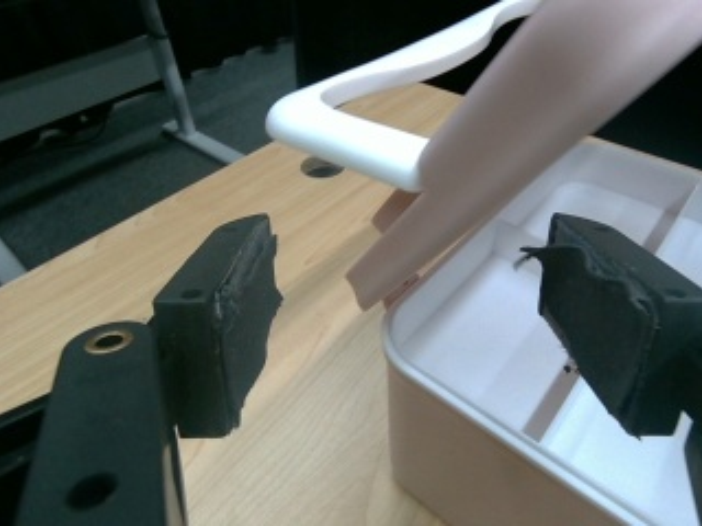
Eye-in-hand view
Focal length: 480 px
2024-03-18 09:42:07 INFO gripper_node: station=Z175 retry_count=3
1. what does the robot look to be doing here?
The open gripper seems to be reaching for the wall of the pale divided container, or handling its handle.
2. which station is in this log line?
Z175
3. Quick check: how far is the white box near (483, 437) from point (308, 446) (centimetres)? A rough figure will do.
15 cm
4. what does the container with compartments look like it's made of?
It looks like smooth moulded plastic.
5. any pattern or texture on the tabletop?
Yes, it has a light wood grain.
6. Could you estimate how far point (681, 336) is from the camera (centimetres)? A rough figure will do.
7 cm
7. depth check: the white box near (483, 437) vs point (545, 79), which is farther
The white box near (483, 437)
8. Is point (80, 360) more than 14 cm from where the picture was taken?
No
